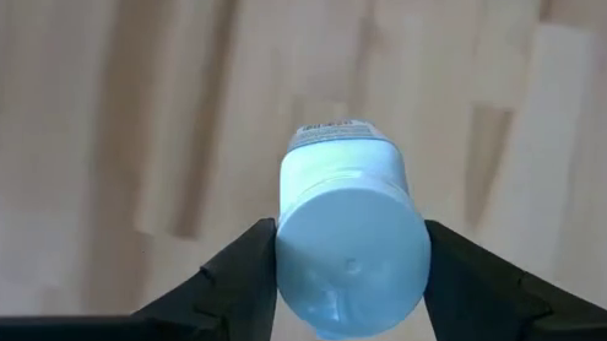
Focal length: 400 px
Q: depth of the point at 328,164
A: Approximately 11.0 centimetres
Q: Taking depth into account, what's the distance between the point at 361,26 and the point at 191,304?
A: Approximately 26.6 centimetres
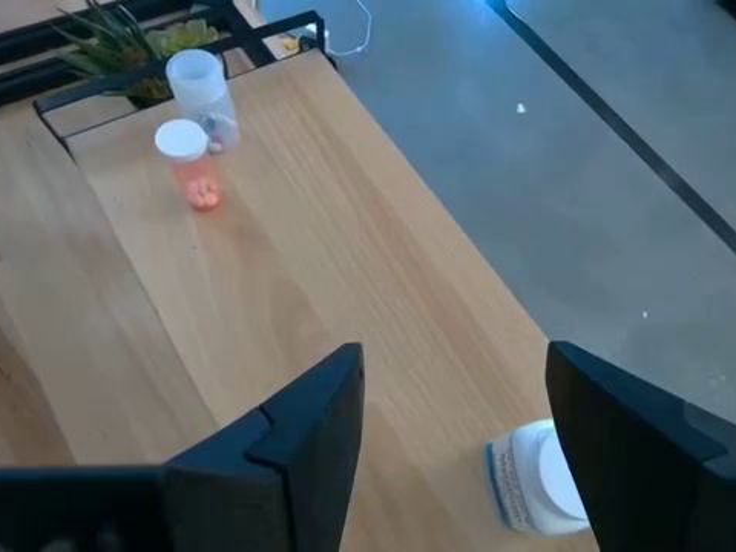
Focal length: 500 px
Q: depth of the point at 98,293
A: Approximately 46.8 centimetres
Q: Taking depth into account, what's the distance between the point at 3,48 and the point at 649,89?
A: Approximately 201.8 centimetres
